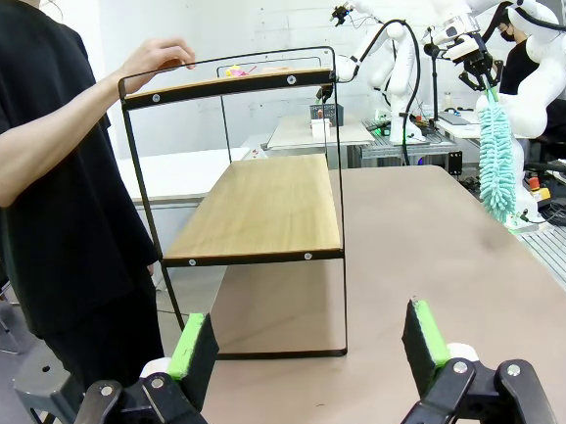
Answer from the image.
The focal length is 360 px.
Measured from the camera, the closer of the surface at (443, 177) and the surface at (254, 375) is the surface at (254, 375).
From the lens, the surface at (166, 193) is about 111 centimetres away.
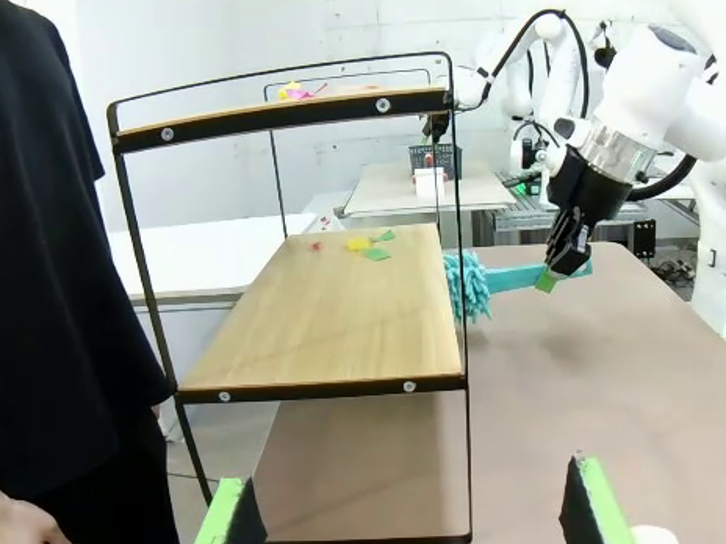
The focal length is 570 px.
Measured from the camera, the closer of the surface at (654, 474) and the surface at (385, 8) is the surface at (654, 474).
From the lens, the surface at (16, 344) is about 49 centimetres away.
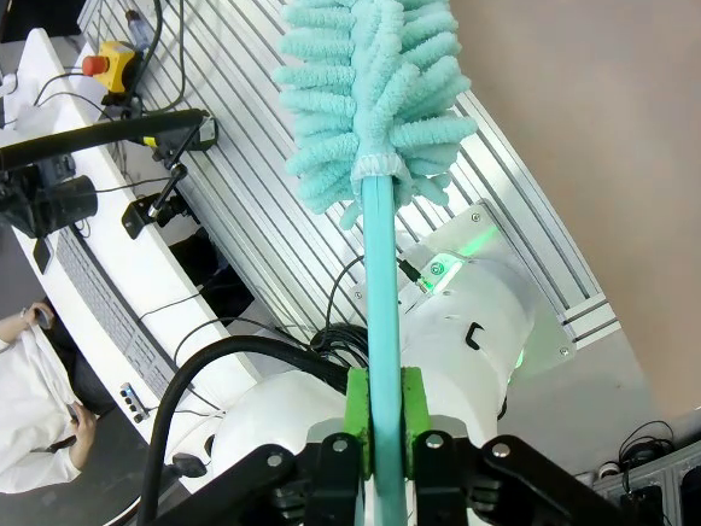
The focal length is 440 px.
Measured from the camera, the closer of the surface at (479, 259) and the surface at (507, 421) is the surface at (479, 259).
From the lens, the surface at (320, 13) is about 14 centimetres away.
